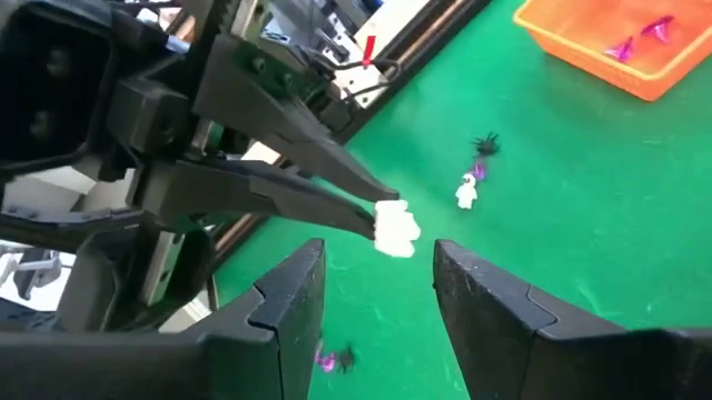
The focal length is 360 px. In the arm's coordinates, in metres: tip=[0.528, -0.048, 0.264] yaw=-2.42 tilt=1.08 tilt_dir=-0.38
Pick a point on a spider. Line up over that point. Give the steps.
Spider: pixel (485, 145)
Where the gripper would land: (580, 354)
Gap right in the image ~ -0.029 m
Gap up in the image ~ 0.209 m
Image right, in the arm's axes = (cos(yaw), sin(yaw)) = (cos(-2.42), sin(-2.42)) = (-0.751, -0.661)
Image up, in the arm's axes = (-sin(yaw), cos(yaw)) = (0.661, -0.751)
Move = gap right * image right + gap up * image up = -0.029 * (-0.751, -0.661) + 0.209 * (0.661, -0.751) = (0.160, -0.138) m
Goal = tip + move = (0.528, -0.048) + (0.160, -0.138) = (0.688, -0.186) m
Distance to move = sqrt(0.160**2 + (-0.138)**2) = 0.211 m
Lined up before moving (within 0.02 m)? 0.211 >= 0.02, so no
